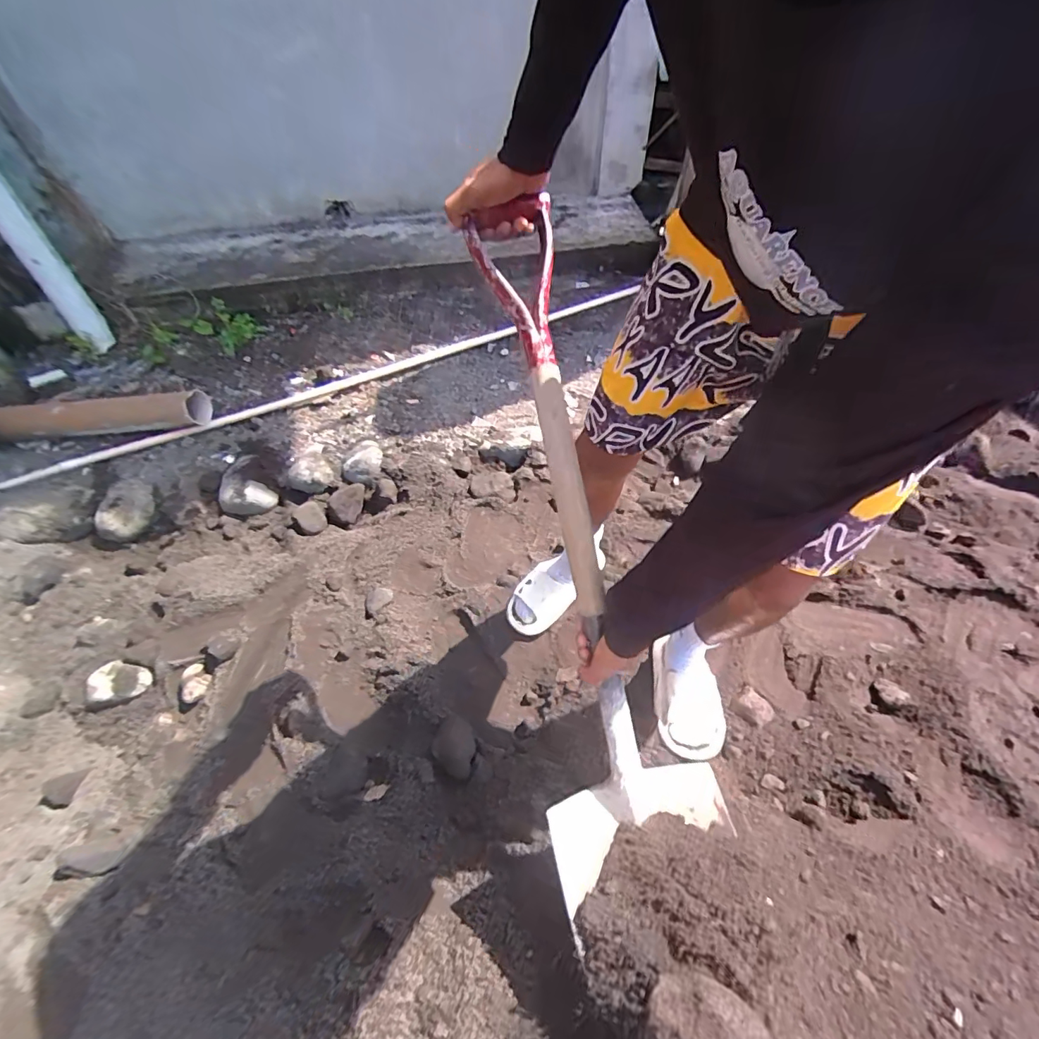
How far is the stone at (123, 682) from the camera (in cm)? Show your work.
Endpoints: (85, 684), (153, 677)
Physical size ≈ 15.1 cm
Size in the image = √((153 − 85)² + (684 − 677)²) = 68 px
Focal length ≈ 490 px
Depth = focal length × physical size / size in the image = 490 × 15.1 / 68 = 108.8 cm
